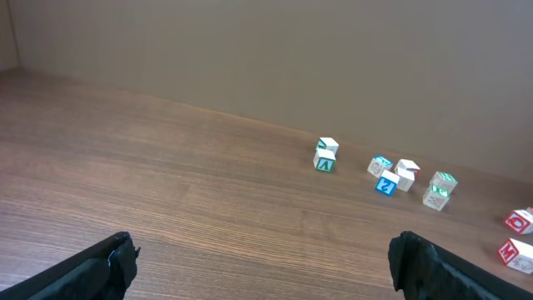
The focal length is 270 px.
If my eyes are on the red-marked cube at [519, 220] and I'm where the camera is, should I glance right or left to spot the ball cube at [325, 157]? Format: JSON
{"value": "left"}
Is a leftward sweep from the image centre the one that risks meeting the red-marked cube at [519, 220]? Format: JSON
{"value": "no"}
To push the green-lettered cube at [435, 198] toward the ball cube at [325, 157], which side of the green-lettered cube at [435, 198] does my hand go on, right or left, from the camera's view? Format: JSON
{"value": "right"}
